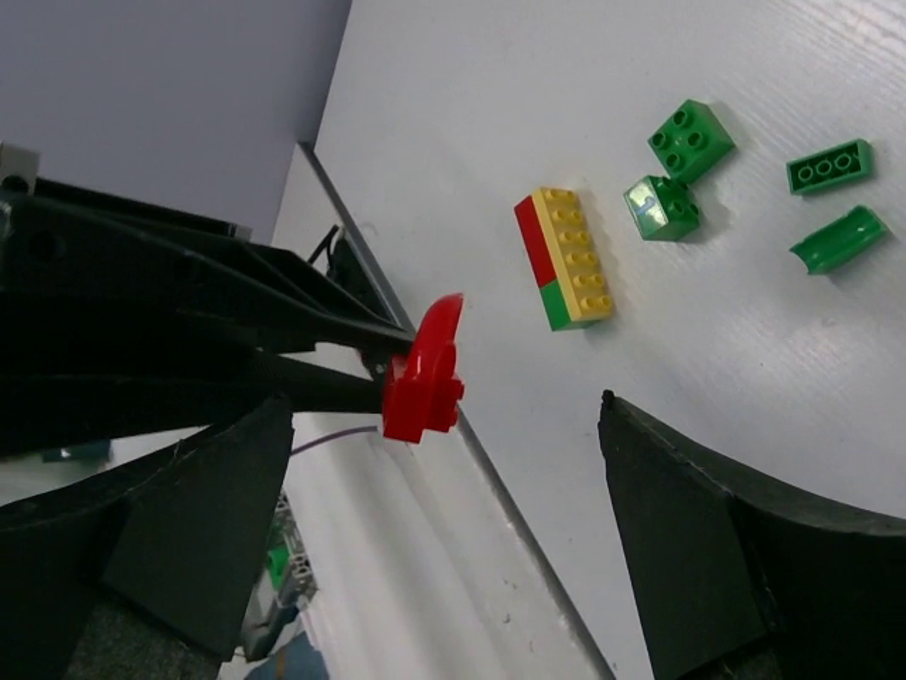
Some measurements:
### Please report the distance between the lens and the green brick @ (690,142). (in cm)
29.9 centimetres

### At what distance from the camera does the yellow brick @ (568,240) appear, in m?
0.369 metres

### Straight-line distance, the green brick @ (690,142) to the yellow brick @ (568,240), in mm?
97 millimetres

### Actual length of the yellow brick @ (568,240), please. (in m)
0.095 metres

